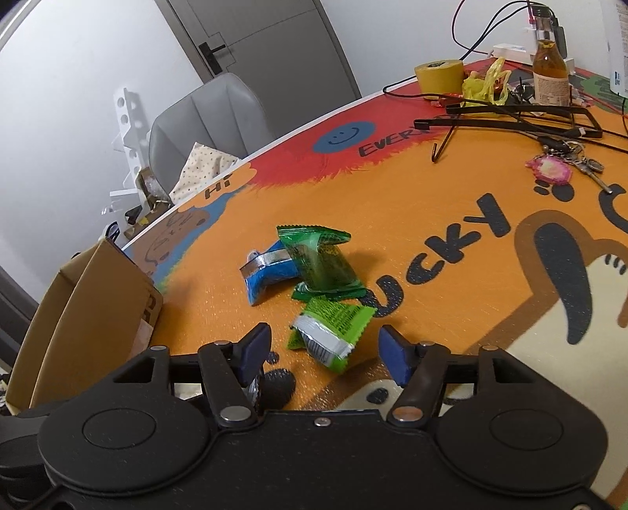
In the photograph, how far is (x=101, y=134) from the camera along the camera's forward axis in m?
1.415

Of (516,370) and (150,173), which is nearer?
(516,370)

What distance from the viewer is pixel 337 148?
38.1cm

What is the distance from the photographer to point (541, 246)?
0.167m

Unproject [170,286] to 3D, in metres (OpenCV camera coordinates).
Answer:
(-0.183, 0.034, 0.322)

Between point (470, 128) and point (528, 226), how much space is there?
0.176m

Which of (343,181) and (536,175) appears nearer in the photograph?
(536,175)

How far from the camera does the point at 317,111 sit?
1845mm

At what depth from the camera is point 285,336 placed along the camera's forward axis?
0.209 metres

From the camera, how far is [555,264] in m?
0.154

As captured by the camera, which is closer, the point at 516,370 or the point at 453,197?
the point at 516,370

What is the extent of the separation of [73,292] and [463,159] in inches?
15.42

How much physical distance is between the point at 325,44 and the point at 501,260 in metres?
1.975

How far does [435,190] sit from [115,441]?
0.896 feet

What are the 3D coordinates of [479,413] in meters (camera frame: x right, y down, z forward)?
(0.035, 0.035, 0.052)

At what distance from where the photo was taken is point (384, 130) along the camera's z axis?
0.371 m

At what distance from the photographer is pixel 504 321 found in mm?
149

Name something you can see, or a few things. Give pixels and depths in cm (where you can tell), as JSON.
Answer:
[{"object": "grey chair", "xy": [208, 122], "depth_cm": 94.3}, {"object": "blue packet", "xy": [267, 275], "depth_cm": 22.7}, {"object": "open cardboard box", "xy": [79, 314], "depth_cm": 18.7}, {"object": "dark green packet", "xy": [320, 259], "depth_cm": 19.3}, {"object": "brown bottle", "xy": [550, 75]}, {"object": "light green snack packet", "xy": [332, 330], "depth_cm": 16.1}]
